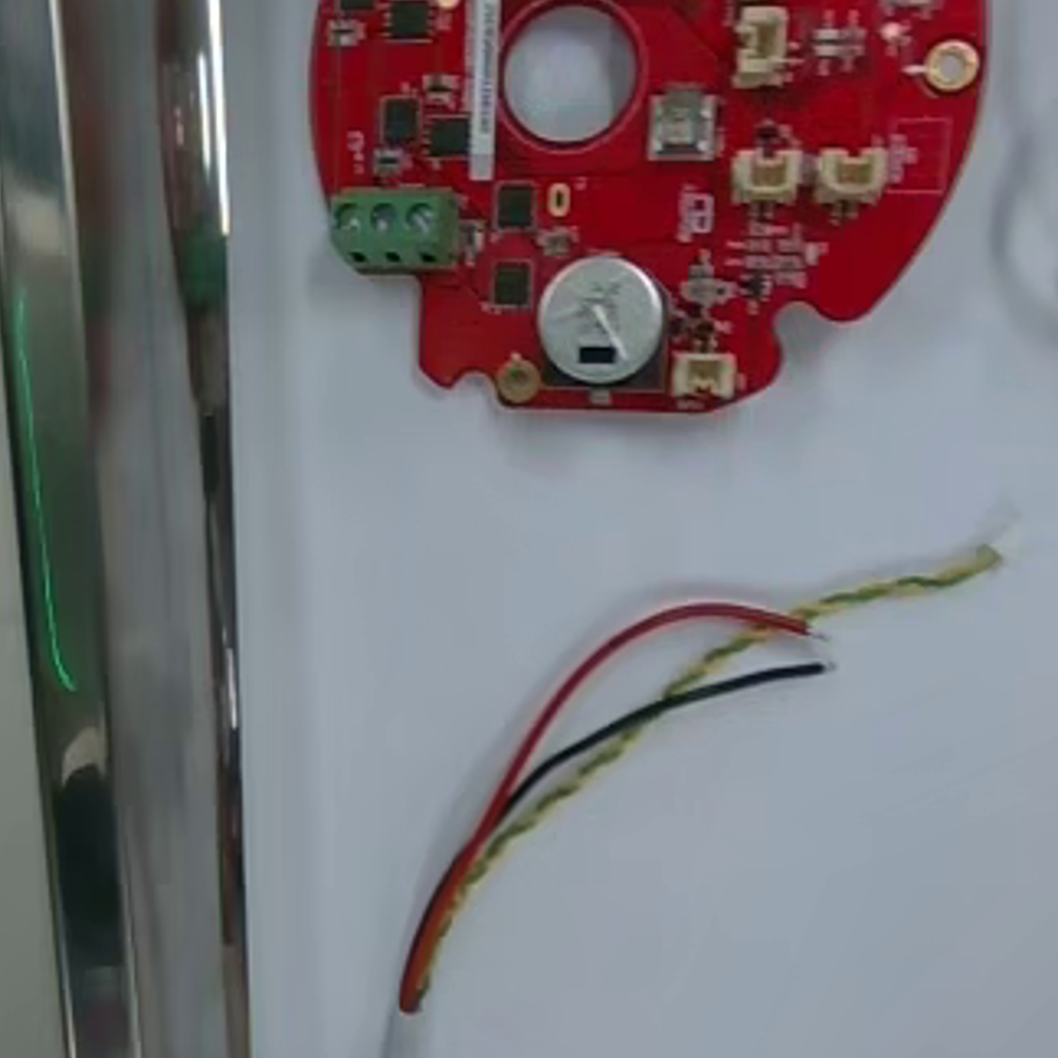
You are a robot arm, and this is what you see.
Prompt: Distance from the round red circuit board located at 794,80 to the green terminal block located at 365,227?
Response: 6.0 cm

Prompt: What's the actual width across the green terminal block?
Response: 1.1 cm

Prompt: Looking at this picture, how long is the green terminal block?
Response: 1.8 cm

